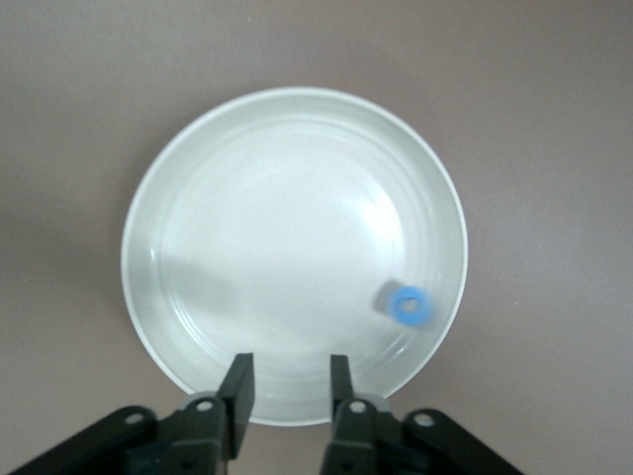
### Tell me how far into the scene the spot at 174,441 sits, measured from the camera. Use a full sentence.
In camera coordinates, the spot at 174,441 has a depth of 100 mm.

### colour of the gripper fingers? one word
Black

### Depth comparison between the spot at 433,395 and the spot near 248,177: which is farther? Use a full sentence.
Of the pair the spot at 433,395 and the spot near 248,177, the one farther out is the spot at 433,395.

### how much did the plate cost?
Can't tell the plate's price from a photo.

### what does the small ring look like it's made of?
It looks like plastic or rubber, though it's too blurry to be certain.

